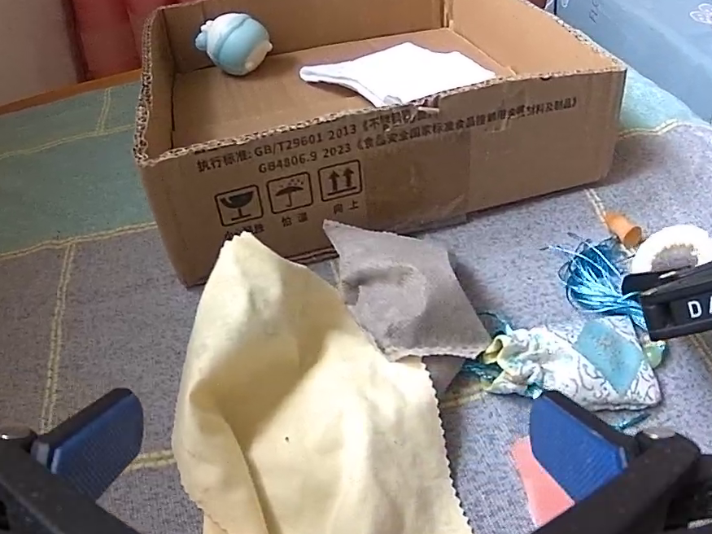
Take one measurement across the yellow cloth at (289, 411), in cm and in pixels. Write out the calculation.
Physical size ≈ 9.8 cm
Edge pixels: (172, 438), (430, 379)
Size in pixels = √((430 - 172)² + (438 - 379)²) = 265 px
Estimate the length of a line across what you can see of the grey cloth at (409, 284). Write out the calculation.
Physical size ≈ 4.5 cm
Edge pixels: (352, 313), (451, 263)
Size in pixels = √((451 - 352)² + (313 - 263)²) = 111 px
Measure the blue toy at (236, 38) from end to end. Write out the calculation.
Physical size ≈ 4.6 cm
Edge pixels: (212, 64), (255, 19)
Size in pixels = √((255 - 212)² + (64 - 19)²) = 62 px
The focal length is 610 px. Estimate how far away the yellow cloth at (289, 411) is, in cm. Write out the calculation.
Depth = focal length · physical size / size in pixels = 610 · 9.8 / 265 = 22.6 cm
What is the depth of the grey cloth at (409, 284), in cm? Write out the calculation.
Depth = focal length · physical size / size in pixels = 610 · 4.5 / 111 = 24.7 cm
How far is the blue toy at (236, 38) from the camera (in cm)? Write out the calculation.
Depth = focal length · physical size / size in pixels = 610 · 4.6 / 62 = 45.3 cm
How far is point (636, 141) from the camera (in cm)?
37.0
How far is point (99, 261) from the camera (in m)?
0.32
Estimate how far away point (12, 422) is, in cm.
24.5
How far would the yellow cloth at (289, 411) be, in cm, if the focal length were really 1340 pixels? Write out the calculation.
Depth = focal length · physical size / size in pixels = 1340 · 9.8 / 265 = 49.6 cm
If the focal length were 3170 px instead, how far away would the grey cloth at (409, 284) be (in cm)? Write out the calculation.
Depth = focal length · physical size / size in pixels = 3170 · 4.5 / 111 = 128.5 cm
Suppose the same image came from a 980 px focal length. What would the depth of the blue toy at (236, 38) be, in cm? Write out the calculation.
Depth = focal length · physical size / size in pixels = 980 · 4.6 / 62 = 72.7 cm
